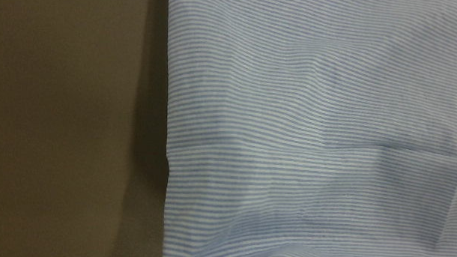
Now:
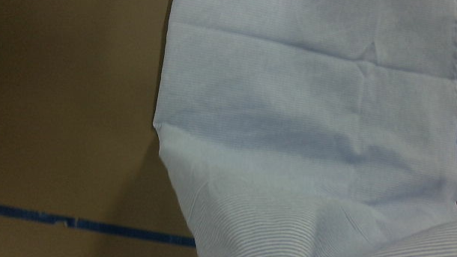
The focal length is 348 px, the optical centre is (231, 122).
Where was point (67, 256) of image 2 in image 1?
out of view
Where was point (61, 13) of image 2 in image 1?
out of view
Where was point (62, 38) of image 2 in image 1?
out of view
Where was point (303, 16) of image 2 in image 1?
out of view
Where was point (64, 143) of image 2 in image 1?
out of view
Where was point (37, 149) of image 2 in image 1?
out of view
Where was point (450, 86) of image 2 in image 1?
out of view
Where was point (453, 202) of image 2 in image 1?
out of view
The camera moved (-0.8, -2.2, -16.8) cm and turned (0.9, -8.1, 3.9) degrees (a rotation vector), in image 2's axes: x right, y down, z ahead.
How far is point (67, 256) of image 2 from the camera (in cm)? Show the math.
Match in image 1: out of view, so can't triangulate
Estimated depth ≈ 34.3 cm
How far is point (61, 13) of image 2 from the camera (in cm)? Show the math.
Match in image 1: out of view, so can't triangulate
Estimated depth ≈ 34.6 cm
